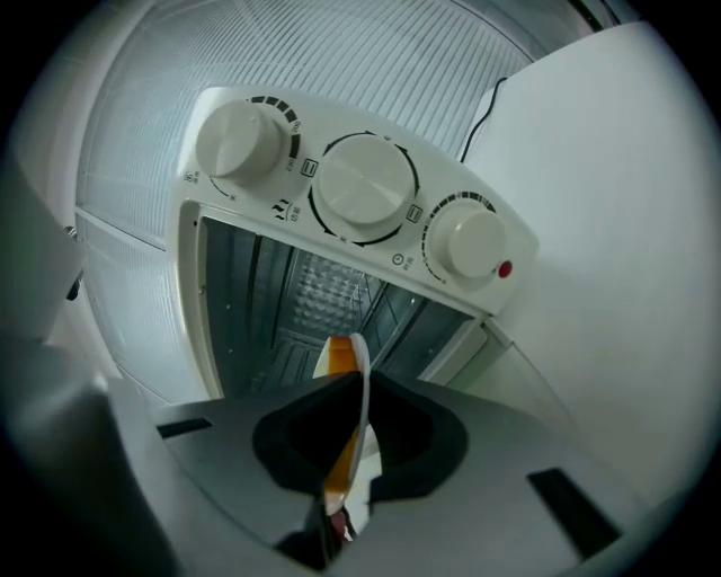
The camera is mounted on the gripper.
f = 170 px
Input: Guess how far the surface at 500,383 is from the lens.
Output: around 10.8 centimeters
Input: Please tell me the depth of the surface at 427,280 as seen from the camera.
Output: around 9.9 centimeters
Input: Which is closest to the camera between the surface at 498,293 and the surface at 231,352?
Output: the surface at 498,293
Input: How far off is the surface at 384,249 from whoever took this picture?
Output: around 9.0 centimeters
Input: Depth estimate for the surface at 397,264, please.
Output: around 9.4 centimeters
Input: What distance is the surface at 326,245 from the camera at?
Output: around 8.8 centimeters
